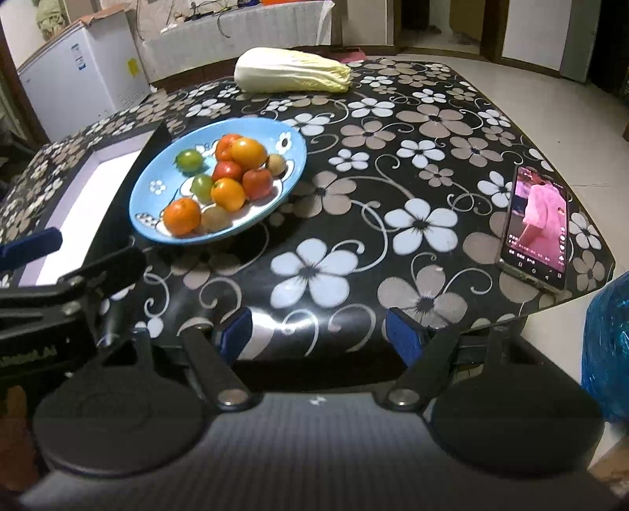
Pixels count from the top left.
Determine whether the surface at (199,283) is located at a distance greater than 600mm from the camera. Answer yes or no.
no

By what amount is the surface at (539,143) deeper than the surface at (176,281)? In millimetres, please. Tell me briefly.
My estimate is 887mm.

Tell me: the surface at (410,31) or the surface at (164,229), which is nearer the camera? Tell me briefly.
The surface at (164,229) is in front.

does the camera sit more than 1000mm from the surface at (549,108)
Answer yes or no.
yes

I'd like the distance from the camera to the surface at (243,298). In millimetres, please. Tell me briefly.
About 231mm.

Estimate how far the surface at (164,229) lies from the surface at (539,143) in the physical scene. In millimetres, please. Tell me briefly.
Just about 1638mm.

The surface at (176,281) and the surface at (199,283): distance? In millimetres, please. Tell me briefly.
Just about 26mm.

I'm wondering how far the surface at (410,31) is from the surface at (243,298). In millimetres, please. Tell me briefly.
My estimate is 3289mm.

